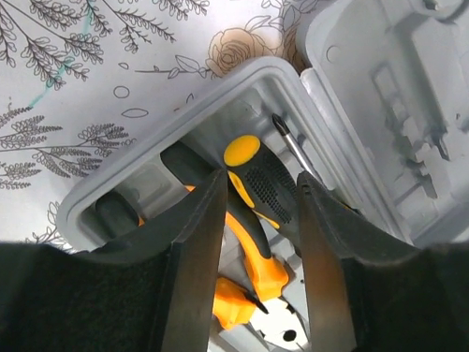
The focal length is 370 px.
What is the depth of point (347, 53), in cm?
18.9
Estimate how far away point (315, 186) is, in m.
0.12
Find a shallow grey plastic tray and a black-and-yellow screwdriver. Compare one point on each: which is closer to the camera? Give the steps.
Shallow grey plastic tray: at (413, 110), depth ≈ 21.0 cm
Black-and-yellow screwdriver: at (261, 179), depth ≈ 16.2 cm
Comparison: 16.2 < 21.0
Closer to the camera: black-and-yellow screwdriver
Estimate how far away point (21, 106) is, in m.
0.15
